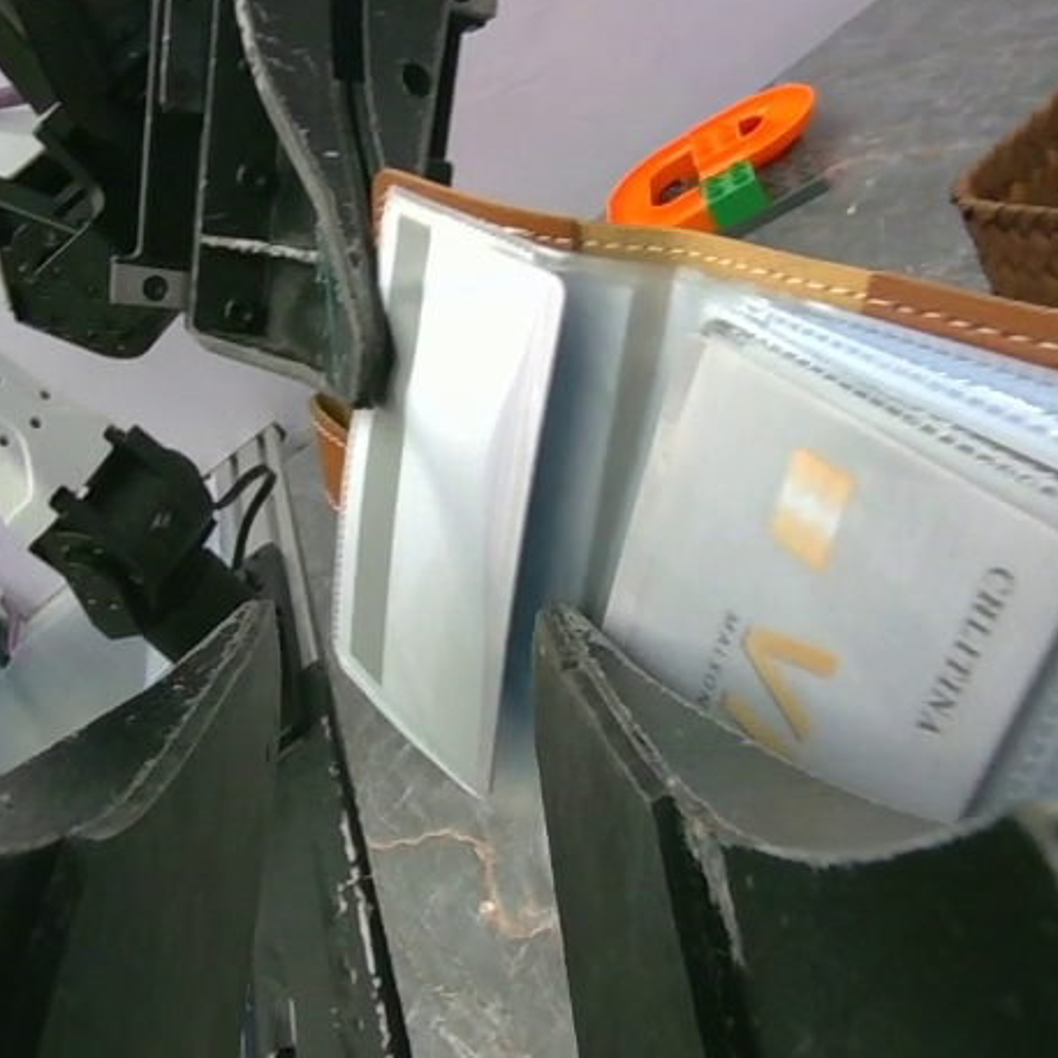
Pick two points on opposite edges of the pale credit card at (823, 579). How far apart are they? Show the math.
Physical size ≈ 5.1 cm
Opposite edges: (645, 483), (1028, 690)
Apparent size = √((1028 − 645)² + (690 − 483)²) = 435 px
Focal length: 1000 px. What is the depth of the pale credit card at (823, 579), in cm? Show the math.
Distance from the camera = focal length × physical size ÷ apparent size = 1000 × 5.1 ÷ 435 = 11.7 cm
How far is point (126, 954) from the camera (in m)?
0.064
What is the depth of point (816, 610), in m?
0.111
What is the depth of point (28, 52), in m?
0.303
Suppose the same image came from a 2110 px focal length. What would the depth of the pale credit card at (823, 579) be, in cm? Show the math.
Distance from the camera = focal length × physical size ÷ apparent size = 2110 × 5.1 ÷ 435 = 24.7 cm
